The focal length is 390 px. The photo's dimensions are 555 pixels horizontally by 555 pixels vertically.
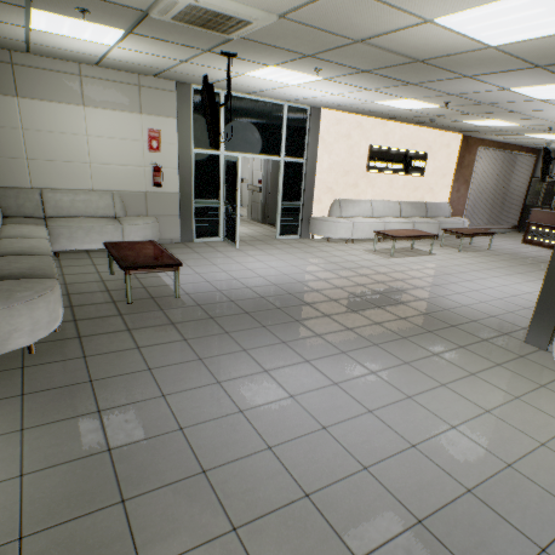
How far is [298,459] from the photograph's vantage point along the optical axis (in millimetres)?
2673

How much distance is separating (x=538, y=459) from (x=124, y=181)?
27.4ft

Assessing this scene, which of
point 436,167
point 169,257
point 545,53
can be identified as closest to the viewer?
point 545,53

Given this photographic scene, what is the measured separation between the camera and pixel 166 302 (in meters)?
5.55

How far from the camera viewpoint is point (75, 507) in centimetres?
225

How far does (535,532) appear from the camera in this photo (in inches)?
84.1

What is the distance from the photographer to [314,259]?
28.2 feet

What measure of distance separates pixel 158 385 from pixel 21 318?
1413 millimetres

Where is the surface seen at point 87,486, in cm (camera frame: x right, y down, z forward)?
(-117, 131, 240)

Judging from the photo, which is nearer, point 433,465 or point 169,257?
point 433,465

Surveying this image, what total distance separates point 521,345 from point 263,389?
3546 mm

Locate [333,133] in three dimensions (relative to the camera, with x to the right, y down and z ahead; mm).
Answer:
(1530, -3733, 10521)

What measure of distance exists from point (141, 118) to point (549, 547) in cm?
893

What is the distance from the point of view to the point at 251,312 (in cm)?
538

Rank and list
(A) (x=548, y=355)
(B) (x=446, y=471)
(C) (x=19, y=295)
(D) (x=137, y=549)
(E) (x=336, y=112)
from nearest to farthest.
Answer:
(D) (x=137, y=549) < (B) (x=446, y=471) < (C) (x=19, y=295) < (A) (x=548, y=355) < (E) (x=336, y=112)

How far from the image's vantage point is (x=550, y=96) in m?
6.08

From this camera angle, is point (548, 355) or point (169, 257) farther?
point (169, 257)

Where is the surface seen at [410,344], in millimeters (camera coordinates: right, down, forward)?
(1652, 846, 4634)

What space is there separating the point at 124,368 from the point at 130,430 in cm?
97

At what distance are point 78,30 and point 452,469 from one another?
647 centimetres

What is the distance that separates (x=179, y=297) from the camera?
226 inches

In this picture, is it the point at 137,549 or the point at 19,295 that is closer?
the point at 137,549

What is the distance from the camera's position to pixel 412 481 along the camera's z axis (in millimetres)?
2503
